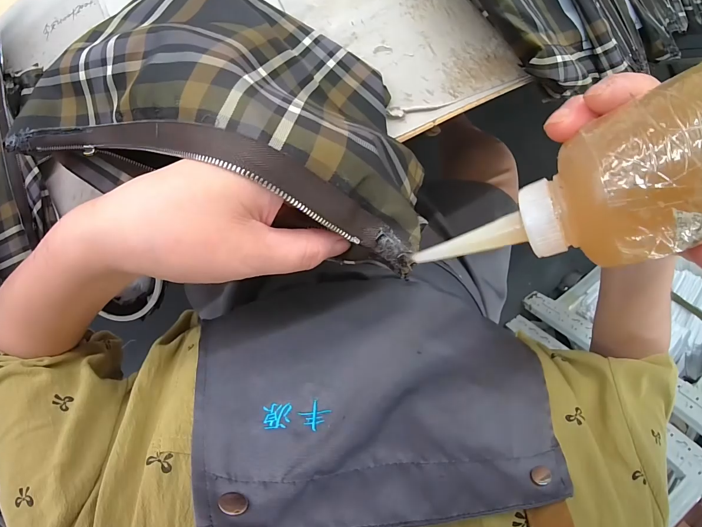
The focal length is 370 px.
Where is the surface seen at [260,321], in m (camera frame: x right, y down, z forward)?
(-0.063, 0.042, 0.250)

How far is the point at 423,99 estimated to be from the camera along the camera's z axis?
30.9 centimetres

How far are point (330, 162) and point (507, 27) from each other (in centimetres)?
23.5

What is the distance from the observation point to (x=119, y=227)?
12.8 centimetres

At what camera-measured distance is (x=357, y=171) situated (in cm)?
16.3

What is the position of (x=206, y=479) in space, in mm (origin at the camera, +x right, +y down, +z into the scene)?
(-71, 116, 156)

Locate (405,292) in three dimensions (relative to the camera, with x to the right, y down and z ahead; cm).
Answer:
(3.9, 2.1, 26.0)

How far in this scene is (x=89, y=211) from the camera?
0.447ft

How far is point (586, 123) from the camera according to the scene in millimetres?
111

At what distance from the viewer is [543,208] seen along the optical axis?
0.125m

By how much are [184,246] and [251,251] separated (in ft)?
0.092

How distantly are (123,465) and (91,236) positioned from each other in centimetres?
13.0

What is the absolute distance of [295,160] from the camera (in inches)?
5.76

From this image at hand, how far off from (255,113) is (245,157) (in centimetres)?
2.1

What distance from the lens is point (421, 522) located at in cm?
13.7

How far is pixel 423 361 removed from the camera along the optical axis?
0.239 meters
